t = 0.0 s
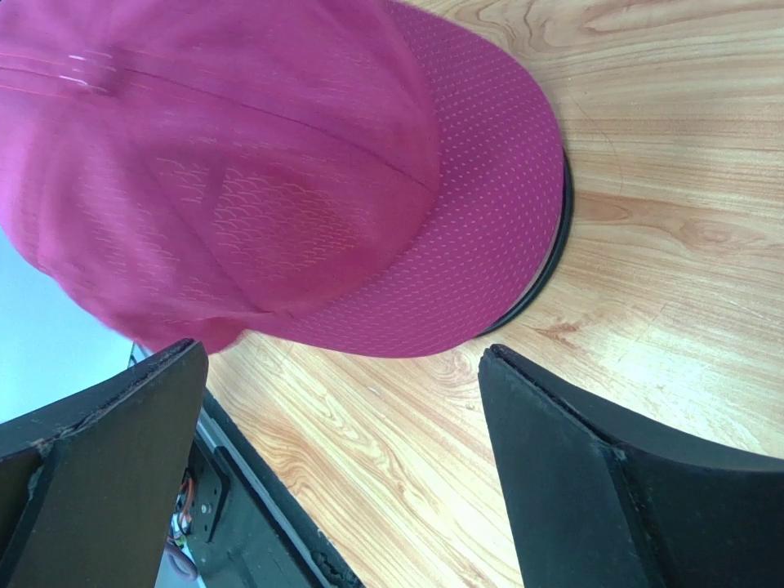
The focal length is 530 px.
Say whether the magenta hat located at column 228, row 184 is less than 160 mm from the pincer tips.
yes
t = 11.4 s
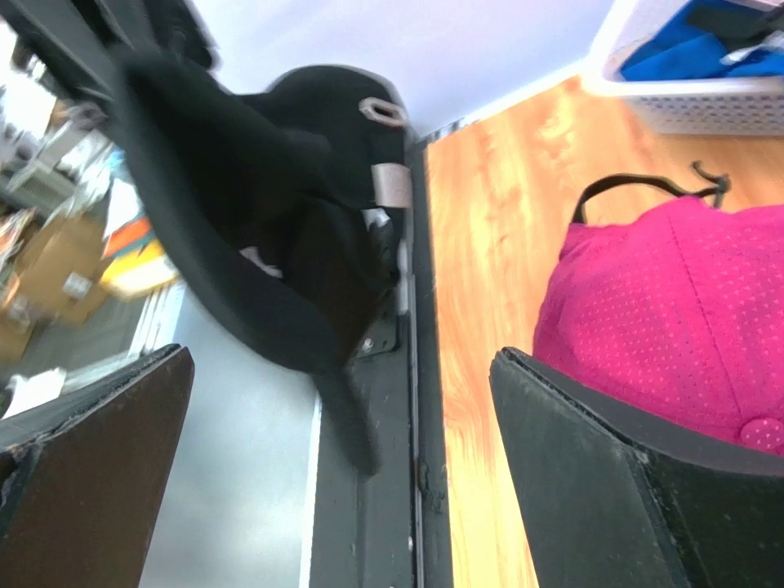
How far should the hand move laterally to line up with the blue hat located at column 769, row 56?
right by 304 mm
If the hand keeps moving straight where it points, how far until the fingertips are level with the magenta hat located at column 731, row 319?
approximately 42 mm
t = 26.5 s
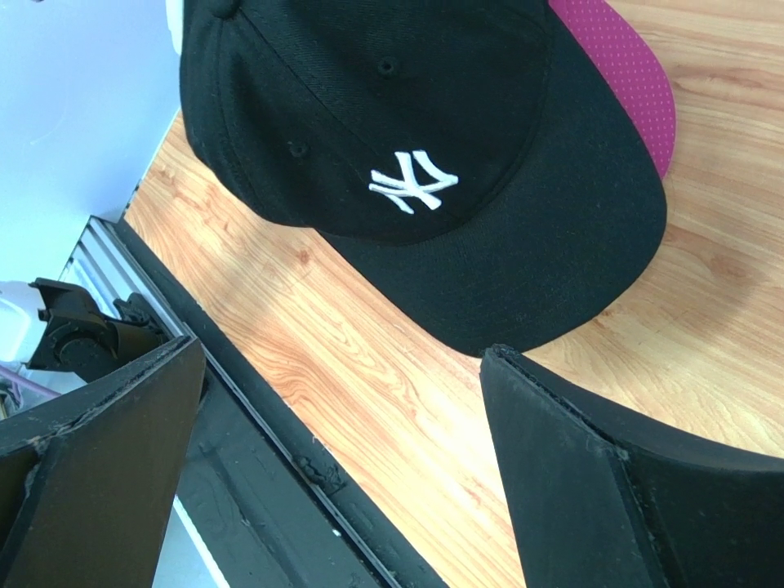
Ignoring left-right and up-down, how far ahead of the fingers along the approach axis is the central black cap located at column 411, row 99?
approximately 114 mm
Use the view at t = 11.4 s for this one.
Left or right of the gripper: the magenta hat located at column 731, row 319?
right
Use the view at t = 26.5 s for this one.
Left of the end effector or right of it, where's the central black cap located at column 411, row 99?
right
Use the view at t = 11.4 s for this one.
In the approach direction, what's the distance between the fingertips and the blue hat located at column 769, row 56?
approximately 282 mm
